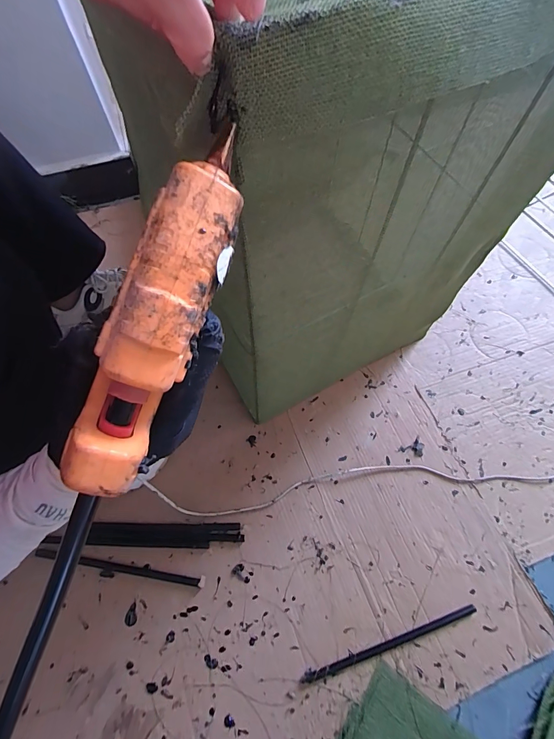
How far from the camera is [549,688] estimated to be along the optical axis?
0.491 meters

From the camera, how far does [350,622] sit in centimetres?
53.2

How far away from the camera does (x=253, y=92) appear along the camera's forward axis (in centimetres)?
16.3

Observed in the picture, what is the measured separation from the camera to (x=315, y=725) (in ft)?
1.587

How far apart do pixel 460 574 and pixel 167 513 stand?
47.7 cm

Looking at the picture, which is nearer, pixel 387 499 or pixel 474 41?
pixel 474 41

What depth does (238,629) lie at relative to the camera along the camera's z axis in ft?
1.738

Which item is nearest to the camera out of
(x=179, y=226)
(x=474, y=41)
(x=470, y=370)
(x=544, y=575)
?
(x=179, y=226)

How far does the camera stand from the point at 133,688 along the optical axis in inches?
19.57

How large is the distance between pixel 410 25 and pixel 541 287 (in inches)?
32.58

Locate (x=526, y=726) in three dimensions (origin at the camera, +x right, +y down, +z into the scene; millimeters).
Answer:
(336, 481, 479)

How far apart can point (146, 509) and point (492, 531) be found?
22.50 inches

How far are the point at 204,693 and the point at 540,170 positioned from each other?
2.575 ft

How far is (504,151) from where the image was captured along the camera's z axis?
315mm

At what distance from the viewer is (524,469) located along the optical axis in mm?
627

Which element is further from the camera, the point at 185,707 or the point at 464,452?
the point at 464,452

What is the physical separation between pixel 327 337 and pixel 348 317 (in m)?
0.036

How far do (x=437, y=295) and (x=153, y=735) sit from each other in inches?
29.18

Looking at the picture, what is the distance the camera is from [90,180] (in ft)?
2.674

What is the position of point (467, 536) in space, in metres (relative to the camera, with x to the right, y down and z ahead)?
(0.312, 0.274, 0.582)

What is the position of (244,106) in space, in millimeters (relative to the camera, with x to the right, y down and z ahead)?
(-16, -124, 168)

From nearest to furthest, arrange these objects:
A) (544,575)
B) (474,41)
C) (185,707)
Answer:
(474,41) → (185,707) → (544,575)

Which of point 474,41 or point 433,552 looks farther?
point 433,552
